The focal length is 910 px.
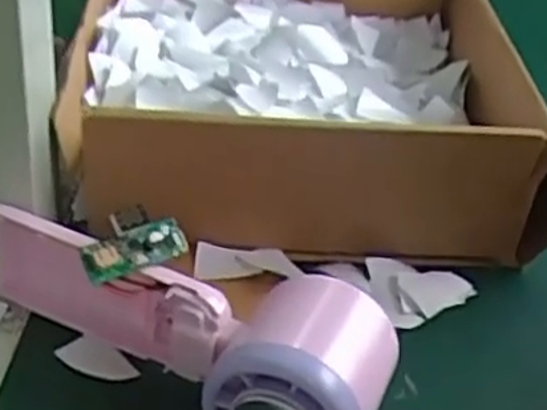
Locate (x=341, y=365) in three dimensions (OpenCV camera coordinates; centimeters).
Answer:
(2.5, 5.9, 33.1)

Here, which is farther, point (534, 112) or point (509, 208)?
point (534, 112)

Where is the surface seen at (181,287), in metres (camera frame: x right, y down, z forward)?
(-0.033, 0.030, 0.327)

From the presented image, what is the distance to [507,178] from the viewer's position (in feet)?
1.321

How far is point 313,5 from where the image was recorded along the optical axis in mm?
516

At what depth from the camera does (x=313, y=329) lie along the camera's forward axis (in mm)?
330

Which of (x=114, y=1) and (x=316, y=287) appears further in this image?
(x=114, y=1)

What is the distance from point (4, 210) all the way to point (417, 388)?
17.5 centimetres

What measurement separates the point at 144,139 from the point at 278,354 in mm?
124

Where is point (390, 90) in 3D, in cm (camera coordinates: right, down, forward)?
(6.1, -5.9, 47.8)

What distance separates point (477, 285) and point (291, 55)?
0.162m

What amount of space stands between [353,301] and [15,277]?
5.41 inches

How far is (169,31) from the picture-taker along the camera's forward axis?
48.2 centimetres

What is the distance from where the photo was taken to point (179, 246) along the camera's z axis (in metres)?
0.342

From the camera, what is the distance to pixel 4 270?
366mm

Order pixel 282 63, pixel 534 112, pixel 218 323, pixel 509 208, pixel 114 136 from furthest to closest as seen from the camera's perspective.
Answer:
1. pixel 534 112
2. pixel 282 63
3. pixel 509 208
4. pixel 114 136
5. pixel 218 323

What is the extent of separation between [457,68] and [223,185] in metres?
0.181

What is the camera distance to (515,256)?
423 millimetres

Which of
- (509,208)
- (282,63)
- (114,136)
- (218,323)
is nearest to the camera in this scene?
(218,323)

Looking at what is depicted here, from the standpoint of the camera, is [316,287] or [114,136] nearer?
[316,287]

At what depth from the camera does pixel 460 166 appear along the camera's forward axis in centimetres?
39.8

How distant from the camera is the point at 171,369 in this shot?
1.129 feet

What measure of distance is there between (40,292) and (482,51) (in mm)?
273
